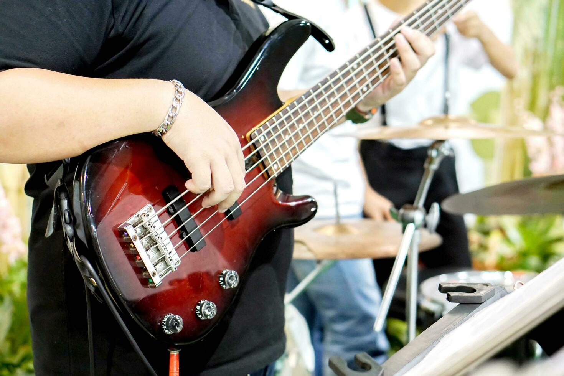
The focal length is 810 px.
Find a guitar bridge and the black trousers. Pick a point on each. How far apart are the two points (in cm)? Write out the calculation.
Guitar bridge: pixel (149, 246), depth ≈ 99.0 cm
Black trousers: pixel (404, 190), depth ≈ 244.2 cm
Difference across the image ≈ 53.2 cm
Depth difference = 244.2 - 99.0 = 145.2 cm
Total distance = √(difference across the image² + depth difference²) = √(53.2² + 145.2²) = 154.6 cm
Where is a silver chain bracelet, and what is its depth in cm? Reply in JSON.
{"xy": [172, 109], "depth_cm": 96.6}
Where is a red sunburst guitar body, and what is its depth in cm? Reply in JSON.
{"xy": [152, 181], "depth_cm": 100.5}
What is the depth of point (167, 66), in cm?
103.8
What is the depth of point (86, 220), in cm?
93.8
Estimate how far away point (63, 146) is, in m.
0.922
